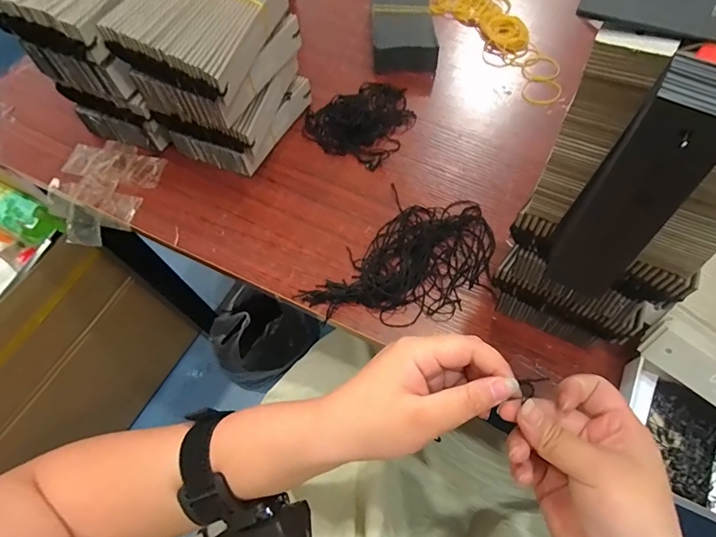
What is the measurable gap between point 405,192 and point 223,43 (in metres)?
0.21

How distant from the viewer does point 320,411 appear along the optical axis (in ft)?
0.83

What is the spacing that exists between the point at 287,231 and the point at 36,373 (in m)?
0.64

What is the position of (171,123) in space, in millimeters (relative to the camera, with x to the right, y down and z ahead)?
(-186, -145, 468)

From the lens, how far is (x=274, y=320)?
3.245ft

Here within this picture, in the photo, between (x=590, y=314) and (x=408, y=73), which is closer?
(x=590, y=314)

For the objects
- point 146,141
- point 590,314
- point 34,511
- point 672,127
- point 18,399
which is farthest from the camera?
point 18,399

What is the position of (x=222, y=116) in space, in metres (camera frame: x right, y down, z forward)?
(-0.120, -0.135, 0.412)

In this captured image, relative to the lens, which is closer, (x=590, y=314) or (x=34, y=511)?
(x=34, y=511)

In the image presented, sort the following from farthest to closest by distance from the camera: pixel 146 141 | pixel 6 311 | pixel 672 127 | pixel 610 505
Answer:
pixel 6 311
pixel 146 141
pixel 610 505
pixel 672 127

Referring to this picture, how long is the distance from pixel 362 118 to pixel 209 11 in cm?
17.0

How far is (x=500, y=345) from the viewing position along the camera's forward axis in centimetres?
36.9

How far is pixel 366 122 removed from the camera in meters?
0.49

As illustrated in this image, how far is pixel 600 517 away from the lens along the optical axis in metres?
0.20

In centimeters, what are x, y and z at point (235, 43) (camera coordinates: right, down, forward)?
(-9.8, -18.4, 38.2)

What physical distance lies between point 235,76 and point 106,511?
344mm

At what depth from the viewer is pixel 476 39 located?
0.57 m

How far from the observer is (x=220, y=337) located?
955 mm

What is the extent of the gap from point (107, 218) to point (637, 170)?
1.582 ft

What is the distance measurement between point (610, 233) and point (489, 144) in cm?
31.2

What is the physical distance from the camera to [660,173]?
0.554 ft

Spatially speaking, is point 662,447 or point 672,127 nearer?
point 672,127

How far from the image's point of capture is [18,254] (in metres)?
0.92
